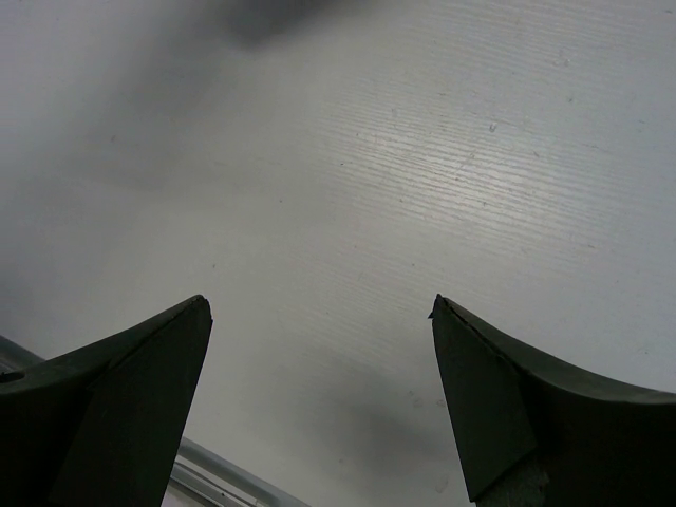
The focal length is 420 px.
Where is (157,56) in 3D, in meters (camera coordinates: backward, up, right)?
(-0.331, 0.164, -0.146)

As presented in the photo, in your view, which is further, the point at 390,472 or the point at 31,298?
the point at 31,298

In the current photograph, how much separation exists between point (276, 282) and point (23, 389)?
0.233m

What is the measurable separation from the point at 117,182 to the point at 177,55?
113 millimetres

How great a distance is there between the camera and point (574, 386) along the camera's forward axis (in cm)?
7.1

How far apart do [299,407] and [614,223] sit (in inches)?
9.17

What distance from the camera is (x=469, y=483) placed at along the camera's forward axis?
108 mm

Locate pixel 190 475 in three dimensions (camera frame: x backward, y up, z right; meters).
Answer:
(-0.316, -0.167, -0.114)

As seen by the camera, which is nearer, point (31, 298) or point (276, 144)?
point (276, 144)

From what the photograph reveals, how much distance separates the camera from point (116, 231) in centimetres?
33.8

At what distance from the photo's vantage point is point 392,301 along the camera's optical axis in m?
0.275

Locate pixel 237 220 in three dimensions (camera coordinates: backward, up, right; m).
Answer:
(-0.308, 0.029, -0.075)

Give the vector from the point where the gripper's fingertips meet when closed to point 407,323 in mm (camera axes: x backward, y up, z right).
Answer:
(-123, -25, 52)

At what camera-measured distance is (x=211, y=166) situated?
12.39 inches

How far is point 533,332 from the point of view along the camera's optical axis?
0.823ft

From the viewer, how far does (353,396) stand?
0.281m

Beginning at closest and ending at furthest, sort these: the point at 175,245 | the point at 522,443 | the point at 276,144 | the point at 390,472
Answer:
the point at 522,443 → the point at 390,472 → the point at 276,144 → the point at 175,245

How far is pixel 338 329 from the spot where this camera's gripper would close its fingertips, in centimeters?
13.9

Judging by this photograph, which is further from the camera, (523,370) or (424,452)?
(424,452)

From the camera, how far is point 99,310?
13.47 inches

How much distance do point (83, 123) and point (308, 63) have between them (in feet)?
0.674

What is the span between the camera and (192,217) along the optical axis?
31.9 centimetres

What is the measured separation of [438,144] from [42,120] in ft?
1.130

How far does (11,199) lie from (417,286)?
1.219ft

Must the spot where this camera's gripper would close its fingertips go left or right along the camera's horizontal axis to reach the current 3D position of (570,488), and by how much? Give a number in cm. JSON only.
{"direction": "right", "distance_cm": 4.4}

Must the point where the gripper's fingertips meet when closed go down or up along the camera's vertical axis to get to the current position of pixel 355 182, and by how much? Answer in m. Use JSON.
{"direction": "up", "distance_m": 0.070}

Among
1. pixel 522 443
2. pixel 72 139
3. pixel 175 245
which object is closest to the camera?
pixel 522 443
